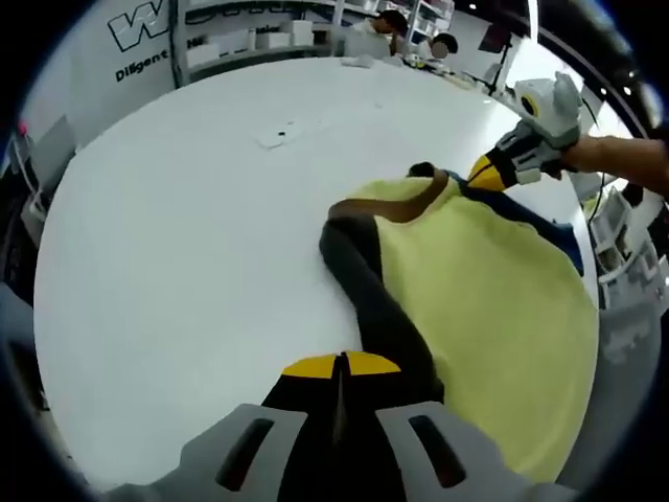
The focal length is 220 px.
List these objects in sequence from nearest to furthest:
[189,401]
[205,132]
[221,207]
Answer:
[189,401] < [221,207] < [205,132]

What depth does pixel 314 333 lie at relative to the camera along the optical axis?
0.132 meters

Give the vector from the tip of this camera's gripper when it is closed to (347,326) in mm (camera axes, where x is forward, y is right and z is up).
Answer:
(12, 8, 2)

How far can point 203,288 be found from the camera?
13.6cm

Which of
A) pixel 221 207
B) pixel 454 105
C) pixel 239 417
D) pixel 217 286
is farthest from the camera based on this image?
pixel 454 105

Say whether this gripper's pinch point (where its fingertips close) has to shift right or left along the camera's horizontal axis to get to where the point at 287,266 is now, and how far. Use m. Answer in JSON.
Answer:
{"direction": "left", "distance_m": 0.033}

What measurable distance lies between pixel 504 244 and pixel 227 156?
1.077 feet

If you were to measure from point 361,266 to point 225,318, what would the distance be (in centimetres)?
9.6

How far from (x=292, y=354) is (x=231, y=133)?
284 mm

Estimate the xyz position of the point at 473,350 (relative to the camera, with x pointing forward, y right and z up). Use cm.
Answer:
(13.0, 9.9, -7.4)

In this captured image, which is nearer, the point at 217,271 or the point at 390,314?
the point at 390,314

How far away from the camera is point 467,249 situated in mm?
181

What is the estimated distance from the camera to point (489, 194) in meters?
0.218

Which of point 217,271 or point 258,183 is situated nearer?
point 217,271

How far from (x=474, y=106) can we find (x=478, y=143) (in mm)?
496

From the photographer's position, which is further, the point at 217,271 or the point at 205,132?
the point at 205,132

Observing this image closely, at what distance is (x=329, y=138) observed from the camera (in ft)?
0.845

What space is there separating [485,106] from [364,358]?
1.188 m

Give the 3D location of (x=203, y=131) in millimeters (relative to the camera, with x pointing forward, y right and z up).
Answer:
(253, -204, 179)

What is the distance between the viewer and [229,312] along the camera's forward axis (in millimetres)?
130

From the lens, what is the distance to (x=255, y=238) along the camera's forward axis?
164mm

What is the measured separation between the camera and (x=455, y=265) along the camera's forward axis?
168 mm

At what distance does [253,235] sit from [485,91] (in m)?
2.139

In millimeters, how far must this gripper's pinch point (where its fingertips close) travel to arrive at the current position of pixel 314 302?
28

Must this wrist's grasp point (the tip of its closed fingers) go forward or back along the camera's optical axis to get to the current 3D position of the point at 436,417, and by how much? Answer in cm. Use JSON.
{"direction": "back", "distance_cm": 7.5}

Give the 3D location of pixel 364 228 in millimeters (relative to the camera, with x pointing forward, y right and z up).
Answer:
(147, 17, 15)

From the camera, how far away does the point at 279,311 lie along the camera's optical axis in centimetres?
13.7
